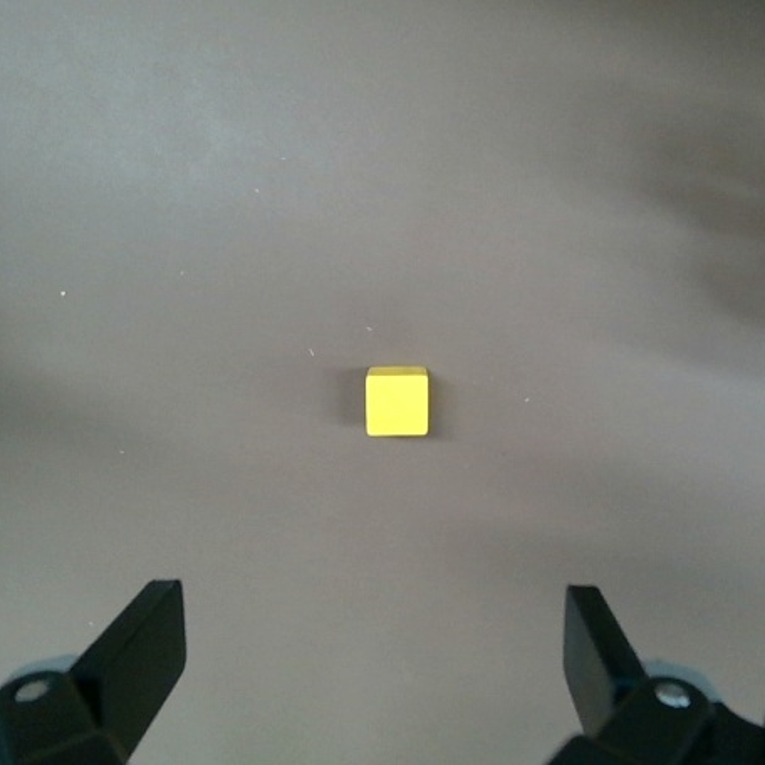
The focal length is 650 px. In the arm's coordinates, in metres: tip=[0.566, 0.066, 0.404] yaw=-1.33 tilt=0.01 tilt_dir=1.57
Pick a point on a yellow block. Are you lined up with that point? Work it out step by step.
Yellow block: at (398, 400)
Going straight down, the gripper lands at: (409, 388)
Gap right in the picture ~ -0.008 m
Gap up in the picture ~ -0.009 m
Picture right, in the arm's axes = (cos(yaw), sin(yaw)) = (cos(-1.33), sin(-1.33)) = (0.238, -0.971)
Picture up, in the arm's axes = (-sin(yaw), cos(yaw)) = (0.971, 0.238)
Move = gap right * picture right + gap up * picture up = -0.008 * (0.238, -0.971) + (-0.009) * (0.971, 0.238) = (-0.011, 0.006) m
New position = tip + move = (0.566, 0.066) + (-0.011, 0.006) = (0.555, 0.072) m
Length of the move = sqrt((-0.011)**2 + 0.006**2) = 0.013 m
Lined up (within 0.02 m)? 0.013 < 0.02, so yes
